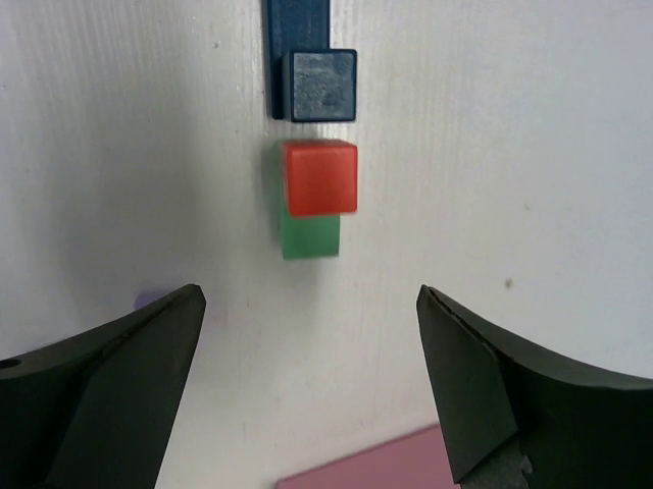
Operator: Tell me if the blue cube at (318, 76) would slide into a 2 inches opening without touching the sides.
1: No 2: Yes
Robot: 2
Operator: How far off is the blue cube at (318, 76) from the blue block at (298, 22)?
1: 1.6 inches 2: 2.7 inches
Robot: 1
